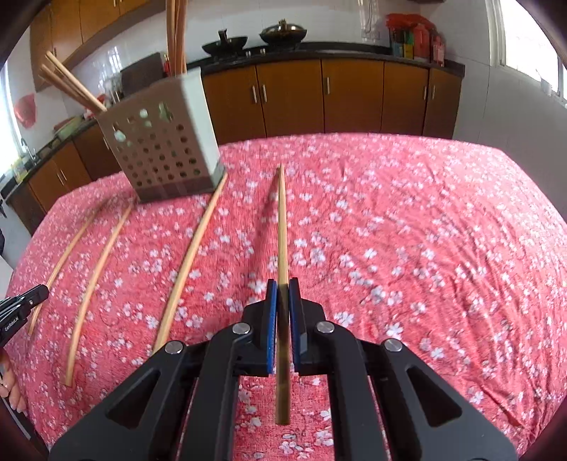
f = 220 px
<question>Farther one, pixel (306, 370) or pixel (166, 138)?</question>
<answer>I think pixel (166, 138).</answer>
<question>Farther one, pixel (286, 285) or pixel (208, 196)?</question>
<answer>I think pixel (208, 196).</answer>
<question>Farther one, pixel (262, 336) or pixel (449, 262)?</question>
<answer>I think pixel (449, 262).</answer>
